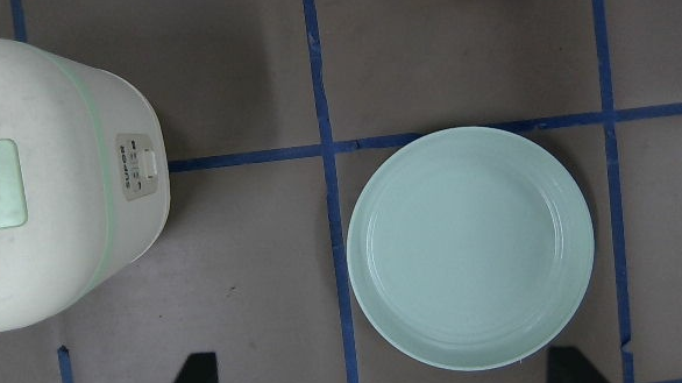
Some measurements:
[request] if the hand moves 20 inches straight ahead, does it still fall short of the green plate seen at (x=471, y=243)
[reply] No
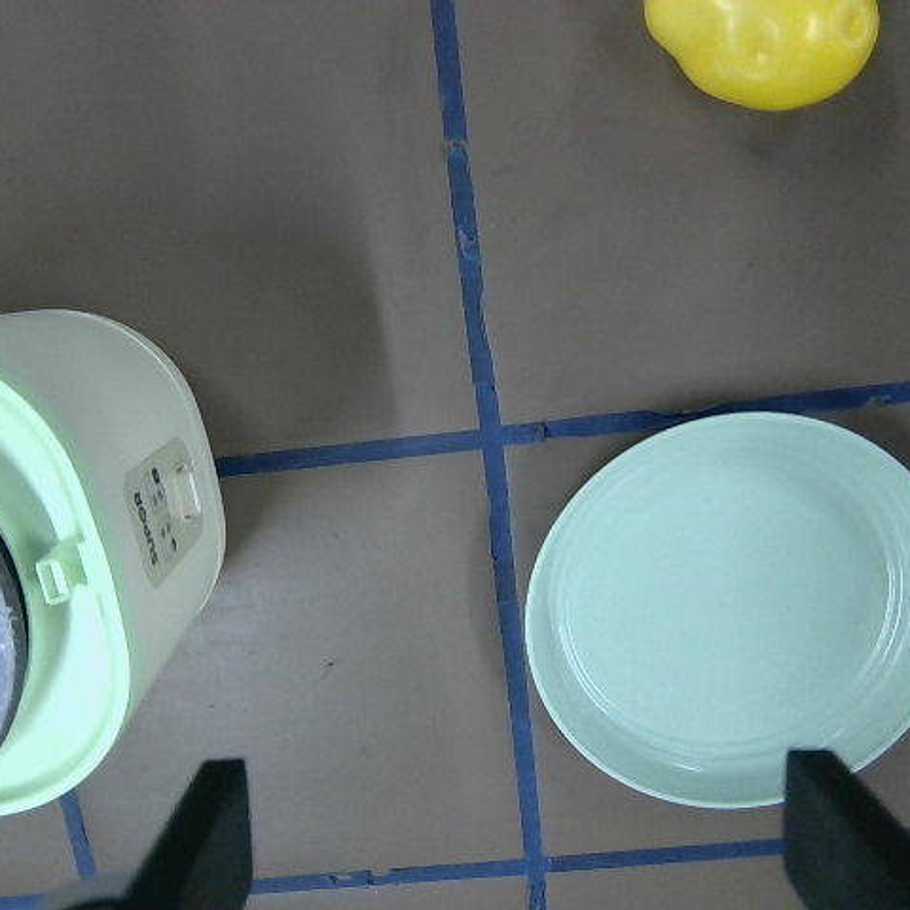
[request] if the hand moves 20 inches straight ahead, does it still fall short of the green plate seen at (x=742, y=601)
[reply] No
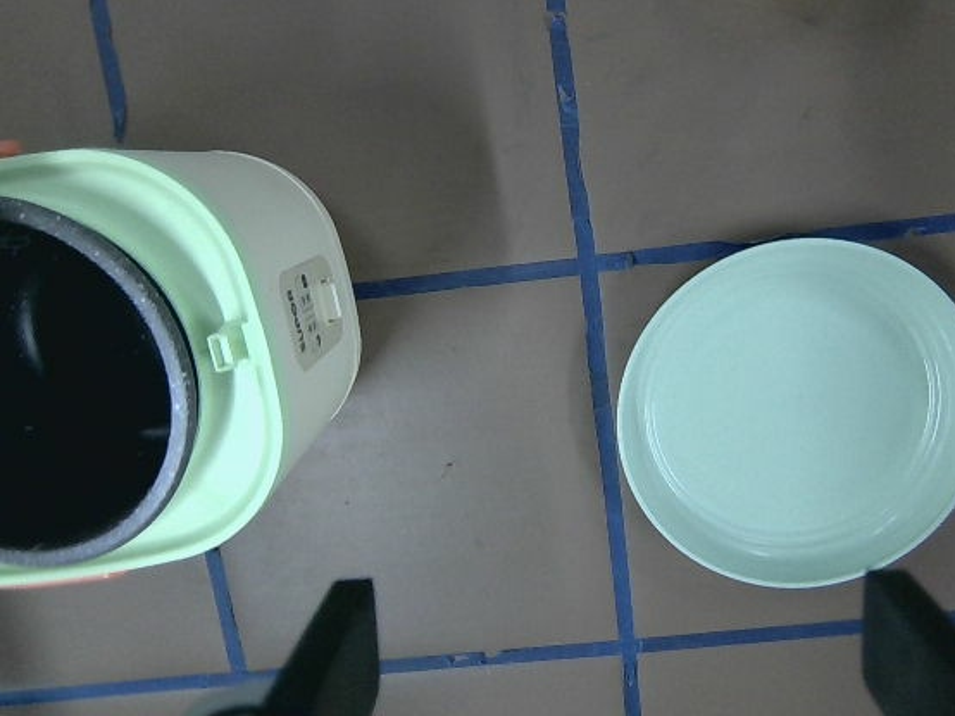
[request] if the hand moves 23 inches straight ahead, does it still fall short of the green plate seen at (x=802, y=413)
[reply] No
